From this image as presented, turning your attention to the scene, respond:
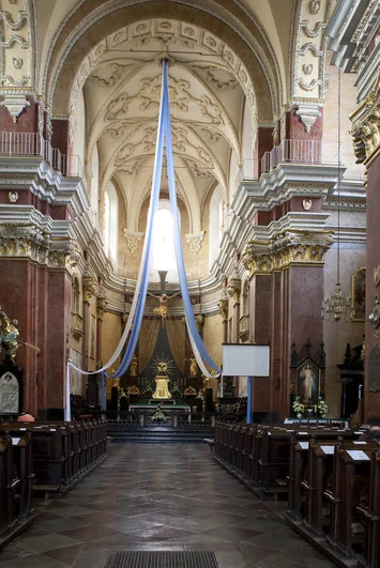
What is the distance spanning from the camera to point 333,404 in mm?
17721

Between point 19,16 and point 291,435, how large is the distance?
13.0 m

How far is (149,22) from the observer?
63.4 ft

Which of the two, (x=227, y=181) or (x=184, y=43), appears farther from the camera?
(x=227, y=181)

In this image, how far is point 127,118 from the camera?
25.2 metres

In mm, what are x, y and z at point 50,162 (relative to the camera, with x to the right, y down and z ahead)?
(-3646, -3197, 18466)

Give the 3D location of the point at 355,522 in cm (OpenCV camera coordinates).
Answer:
(141, 203, 602)

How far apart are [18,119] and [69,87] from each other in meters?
2.09

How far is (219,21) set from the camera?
61.8ft

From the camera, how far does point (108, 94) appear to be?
22.8 metres

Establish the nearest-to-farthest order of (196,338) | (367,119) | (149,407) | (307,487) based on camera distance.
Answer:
(307,487), (367,119), (196,338), (149,407)

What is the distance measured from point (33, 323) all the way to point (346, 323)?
7.97m

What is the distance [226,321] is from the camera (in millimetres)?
27280

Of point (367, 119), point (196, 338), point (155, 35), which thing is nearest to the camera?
point (367, 119)

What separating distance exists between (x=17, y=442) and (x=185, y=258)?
26.0m

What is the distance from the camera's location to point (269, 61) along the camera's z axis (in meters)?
18.5

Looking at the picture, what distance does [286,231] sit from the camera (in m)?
17.2

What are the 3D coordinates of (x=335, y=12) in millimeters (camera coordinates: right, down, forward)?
(2031, -3793, 9850)

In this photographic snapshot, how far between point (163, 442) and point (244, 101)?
11.0 metres

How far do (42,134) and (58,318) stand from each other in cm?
478

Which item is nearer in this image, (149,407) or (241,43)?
(241,43)

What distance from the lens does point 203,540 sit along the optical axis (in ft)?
21.3

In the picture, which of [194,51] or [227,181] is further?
[227,181]
